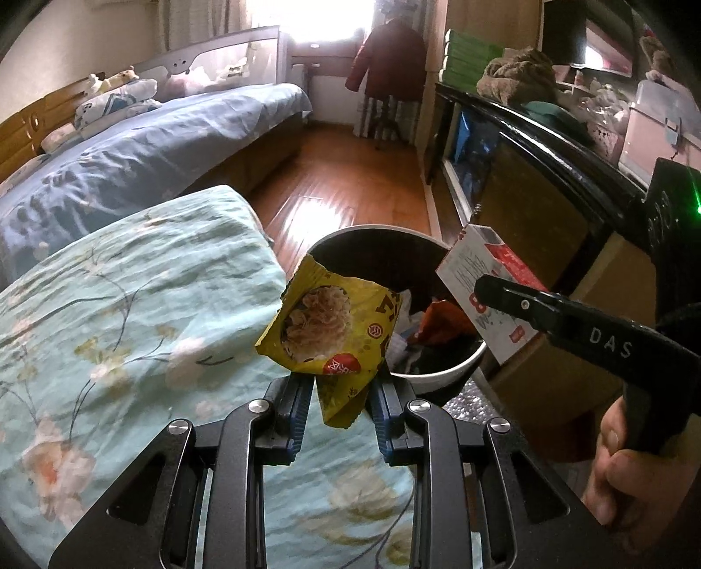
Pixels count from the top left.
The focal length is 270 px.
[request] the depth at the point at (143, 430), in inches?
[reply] I'd estimate 4.9 in.
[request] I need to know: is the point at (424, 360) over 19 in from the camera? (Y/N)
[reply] N
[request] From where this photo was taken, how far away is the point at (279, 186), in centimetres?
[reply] Estimated at 135.4 cm.
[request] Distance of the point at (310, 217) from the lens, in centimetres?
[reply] It's about 116.8 cm away.
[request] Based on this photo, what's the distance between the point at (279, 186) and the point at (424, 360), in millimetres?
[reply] Somewhere around 1305 mm.
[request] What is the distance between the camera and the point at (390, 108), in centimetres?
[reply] The point at (390, 108) sits about 189.5 cm away.
